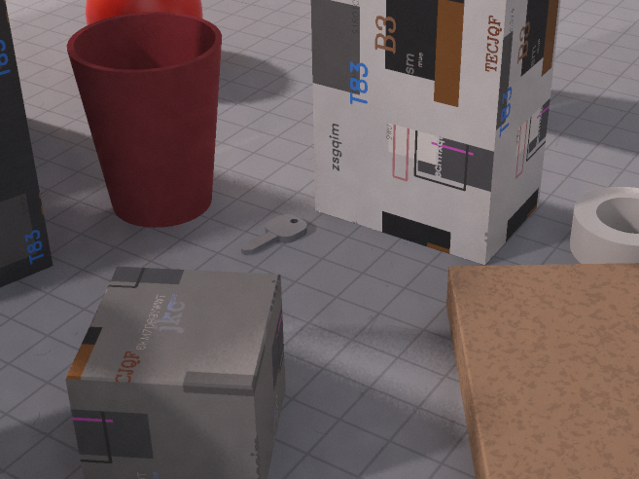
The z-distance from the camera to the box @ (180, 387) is 14.2 inches.
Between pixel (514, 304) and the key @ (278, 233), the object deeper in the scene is the key @ (278, 233).
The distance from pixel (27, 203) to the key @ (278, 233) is 4.6 inches.
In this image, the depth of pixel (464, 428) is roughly 16.6 inches.
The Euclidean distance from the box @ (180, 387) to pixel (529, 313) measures 6.1 inches.
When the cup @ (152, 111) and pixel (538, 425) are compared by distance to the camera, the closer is pixel (538, 425).
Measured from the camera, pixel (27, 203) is 19.5 inches away.
